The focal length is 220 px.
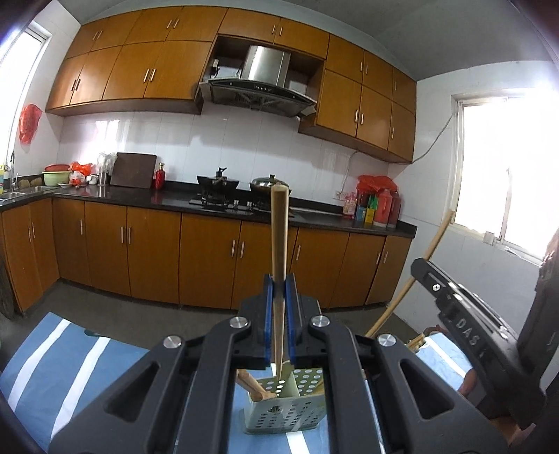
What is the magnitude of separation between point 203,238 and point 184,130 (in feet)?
3.287

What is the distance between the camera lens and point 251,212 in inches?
54.28

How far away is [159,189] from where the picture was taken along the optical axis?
1.573m

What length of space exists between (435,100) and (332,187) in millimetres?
1470

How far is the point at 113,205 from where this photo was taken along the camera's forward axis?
1069 mm

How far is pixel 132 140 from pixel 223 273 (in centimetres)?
142.6

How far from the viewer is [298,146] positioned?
6.088ft

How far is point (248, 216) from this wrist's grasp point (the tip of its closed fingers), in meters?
1.214

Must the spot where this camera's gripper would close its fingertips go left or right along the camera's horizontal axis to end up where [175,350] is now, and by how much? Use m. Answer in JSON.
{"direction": "left", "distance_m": 0.035}

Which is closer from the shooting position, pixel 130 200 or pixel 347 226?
pixel 130 200

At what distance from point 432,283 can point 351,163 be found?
210.8 centimetres

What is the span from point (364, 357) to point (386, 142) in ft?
6.678

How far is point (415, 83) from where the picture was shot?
1.595 metres

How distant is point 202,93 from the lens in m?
1.353

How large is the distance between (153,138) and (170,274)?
1.167m

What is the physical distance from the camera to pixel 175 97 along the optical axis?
117.6 cm

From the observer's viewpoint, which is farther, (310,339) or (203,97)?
(203,97)

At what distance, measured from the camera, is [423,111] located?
1.582 m

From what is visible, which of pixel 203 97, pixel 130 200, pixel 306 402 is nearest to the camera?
pixel 306 402

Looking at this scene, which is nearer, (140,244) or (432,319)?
(140,244)

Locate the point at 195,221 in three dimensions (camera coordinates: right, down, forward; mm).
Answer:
(-509, -39, 1245)

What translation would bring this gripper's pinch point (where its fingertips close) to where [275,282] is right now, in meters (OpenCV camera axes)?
(-0.001, -0.005, -0.018)

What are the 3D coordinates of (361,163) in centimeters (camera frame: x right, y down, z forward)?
(86.4, -66.6, 205.2)

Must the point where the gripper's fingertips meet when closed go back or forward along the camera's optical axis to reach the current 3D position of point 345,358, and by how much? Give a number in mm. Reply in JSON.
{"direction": "back", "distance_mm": 74}

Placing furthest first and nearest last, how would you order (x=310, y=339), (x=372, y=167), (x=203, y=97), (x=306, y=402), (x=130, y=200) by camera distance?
(x=372, y=167) → (x=203, y=97) → (x=130, y=200) → (x=306, y=402) → (x=310, y=339)

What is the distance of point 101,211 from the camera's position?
1050 mm

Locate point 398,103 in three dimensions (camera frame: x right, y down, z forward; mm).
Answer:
(1174, -1217, 1600)
